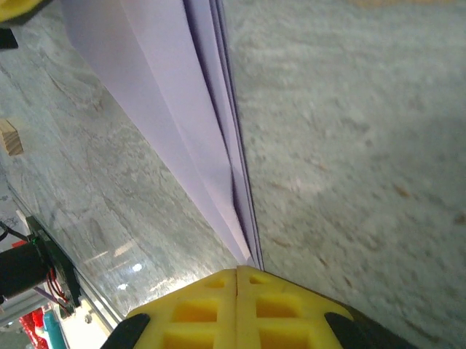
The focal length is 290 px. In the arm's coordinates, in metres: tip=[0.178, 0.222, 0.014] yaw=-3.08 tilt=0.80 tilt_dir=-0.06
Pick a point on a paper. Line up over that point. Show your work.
Paper: at (136, 43)
Going straight down, the gripper lands at: (242, 278)
Offset right in the picture ≈ -0.048 m
Offset up in the picture ≈ 0.075 m
Picture right, in the arm's axes = (cos(yaw), sin(yaw)) = (cos(-3.08), sin(-3.08)) = (-0.998, -0.062)
Picture up, in the arm's axes = (-sin(yaw), cos(yaw)) = (0.062, -0.998)
Move = offset right * picture right + offset up * picture up = -0.048 * (-0.998, -0.062) + 0.075 * (0.062, -0.998) = (0.053, -0.072) m
Target = tip + move = (0.178, 0.222) + (0.053, -0.072) = (0.231, 0.150) m
Length of the move = sqrt(0.053^2 + (-0.072)^2) = 0.089 m
Already lined up (within 0.02 m)? 0.089 >= 0.02, so no
